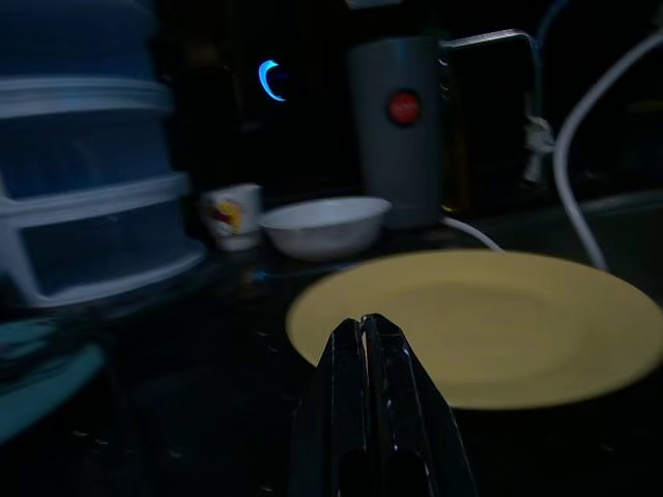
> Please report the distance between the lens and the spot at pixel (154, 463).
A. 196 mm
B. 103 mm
A
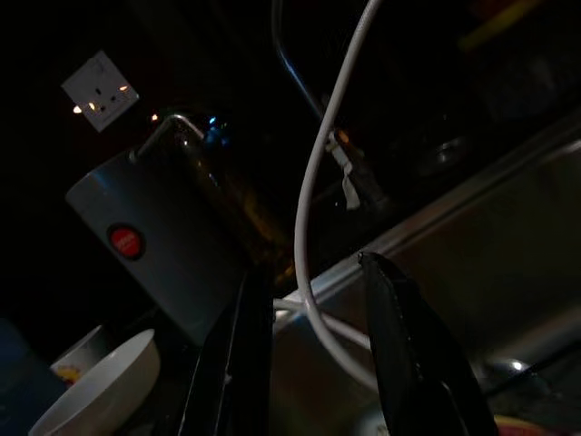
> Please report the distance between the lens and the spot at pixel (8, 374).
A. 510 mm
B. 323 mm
A
